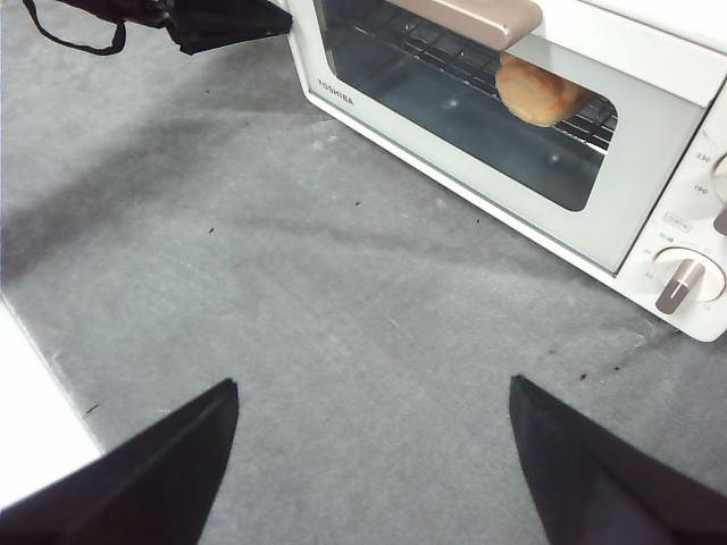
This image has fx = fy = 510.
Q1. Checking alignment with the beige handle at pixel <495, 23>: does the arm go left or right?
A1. right

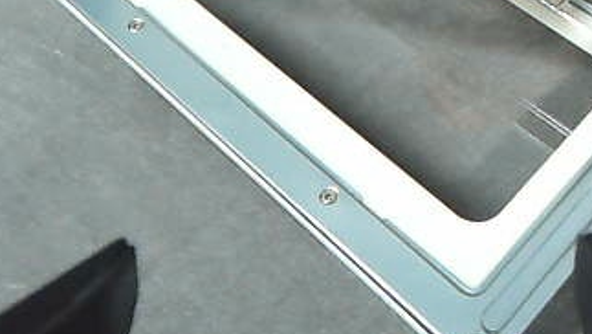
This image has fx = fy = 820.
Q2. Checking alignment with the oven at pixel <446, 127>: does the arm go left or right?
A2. right

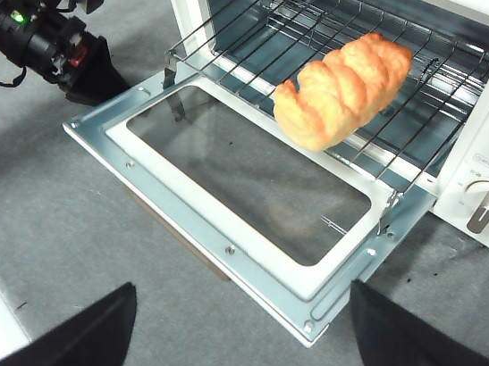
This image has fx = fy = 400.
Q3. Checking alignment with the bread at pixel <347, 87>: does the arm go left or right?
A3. right

